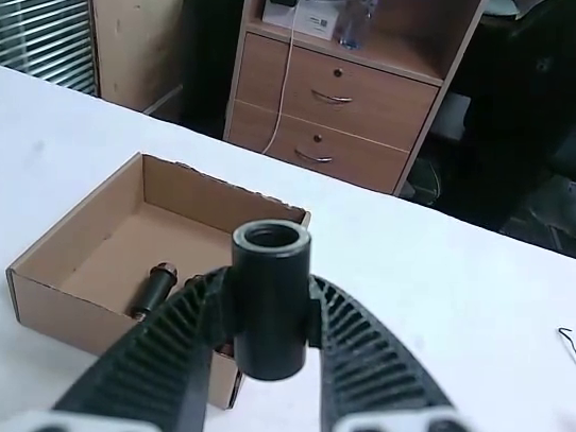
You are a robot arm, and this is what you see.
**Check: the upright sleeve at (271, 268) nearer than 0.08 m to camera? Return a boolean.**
False

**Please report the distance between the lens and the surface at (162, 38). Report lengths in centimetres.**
192.7

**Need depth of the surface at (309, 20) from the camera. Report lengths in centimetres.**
155.5

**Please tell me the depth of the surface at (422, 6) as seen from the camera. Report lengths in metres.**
1.670

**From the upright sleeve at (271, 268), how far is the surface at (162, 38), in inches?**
78.9

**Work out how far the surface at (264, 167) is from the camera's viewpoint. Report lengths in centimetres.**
56.3

